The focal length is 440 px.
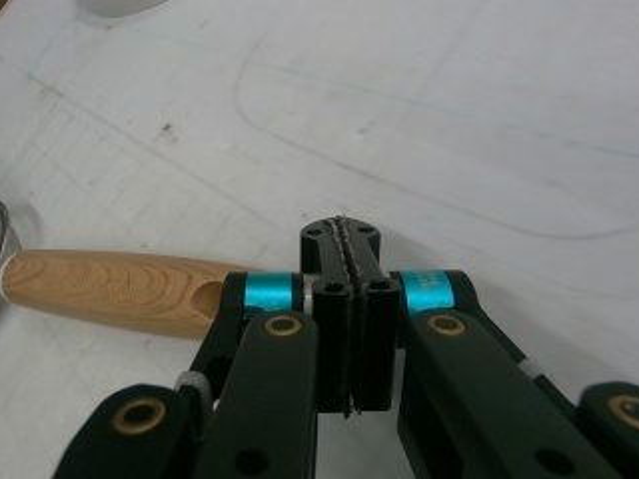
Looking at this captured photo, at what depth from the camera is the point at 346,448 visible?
0.316 ft

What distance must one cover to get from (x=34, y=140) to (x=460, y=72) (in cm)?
22.0

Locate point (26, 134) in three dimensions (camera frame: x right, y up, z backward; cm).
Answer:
(-16.5, 5.9, -23.3)

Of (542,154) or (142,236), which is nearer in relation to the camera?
(542,154)

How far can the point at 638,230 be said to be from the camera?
0.089 meters

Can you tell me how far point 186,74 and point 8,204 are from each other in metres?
0.117

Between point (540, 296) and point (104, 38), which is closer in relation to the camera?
point (540, 296)

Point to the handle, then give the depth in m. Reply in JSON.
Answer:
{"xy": [116, 290], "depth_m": 0.120}

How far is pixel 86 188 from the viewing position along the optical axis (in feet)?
0.603

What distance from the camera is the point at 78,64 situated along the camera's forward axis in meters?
0.237

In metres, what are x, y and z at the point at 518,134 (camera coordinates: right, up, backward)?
(0.048, 0.025, -0.108)

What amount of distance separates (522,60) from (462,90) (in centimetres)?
1.6

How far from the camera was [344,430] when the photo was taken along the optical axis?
0.320 ft

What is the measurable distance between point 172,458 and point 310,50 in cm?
14.2

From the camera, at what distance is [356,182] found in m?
0.123

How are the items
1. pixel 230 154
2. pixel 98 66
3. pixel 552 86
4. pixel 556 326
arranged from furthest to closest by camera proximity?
1. pixel 98 66
2. pixel 230 154
3. pixel 552 86
4. pixel 556 326

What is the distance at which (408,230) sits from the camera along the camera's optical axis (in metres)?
0.111

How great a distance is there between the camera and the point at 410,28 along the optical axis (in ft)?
0.450
